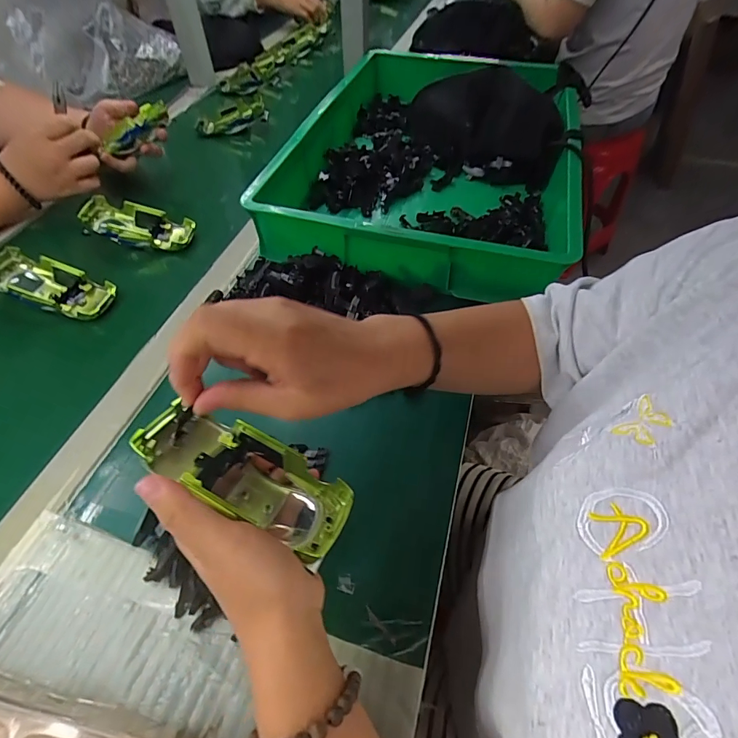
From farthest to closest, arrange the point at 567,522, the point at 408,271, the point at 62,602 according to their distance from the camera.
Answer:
the point at 408,271 > the point at 62,602 > the point at 567,522

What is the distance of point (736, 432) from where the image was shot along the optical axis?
6.94 inches

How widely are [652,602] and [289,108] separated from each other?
3.432 feet

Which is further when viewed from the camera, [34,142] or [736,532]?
[34,142]

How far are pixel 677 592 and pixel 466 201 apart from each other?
0.550 m

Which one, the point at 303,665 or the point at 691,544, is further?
the point at 303,665

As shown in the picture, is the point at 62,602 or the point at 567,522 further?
the point at 62,602

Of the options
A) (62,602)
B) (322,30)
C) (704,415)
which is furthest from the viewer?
(322,30)

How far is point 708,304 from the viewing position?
0.221 meters

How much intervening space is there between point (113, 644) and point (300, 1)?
1321mm

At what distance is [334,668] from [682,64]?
2.273 meters

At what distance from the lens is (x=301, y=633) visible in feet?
0.670

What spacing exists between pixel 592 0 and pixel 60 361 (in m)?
1.485

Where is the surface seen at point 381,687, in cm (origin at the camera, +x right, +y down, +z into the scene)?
(0.8, 20.5, 26.2)

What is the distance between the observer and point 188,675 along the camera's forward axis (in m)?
0.261

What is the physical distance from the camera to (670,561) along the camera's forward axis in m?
0.175

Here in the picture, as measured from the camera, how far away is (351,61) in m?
0.791

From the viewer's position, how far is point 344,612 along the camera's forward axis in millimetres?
286

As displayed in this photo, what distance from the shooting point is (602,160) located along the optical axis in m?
1.351

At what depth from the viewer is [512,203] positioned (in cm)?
56.6

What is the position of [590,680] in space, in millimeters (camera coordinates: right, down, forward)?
(95, 134, 175)

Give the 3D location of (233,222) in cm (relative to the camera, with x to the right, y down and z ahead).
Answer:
(-18.7, -20.3, 56.4)

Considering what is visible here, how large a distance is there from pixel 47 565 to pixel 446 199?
0.599 metres
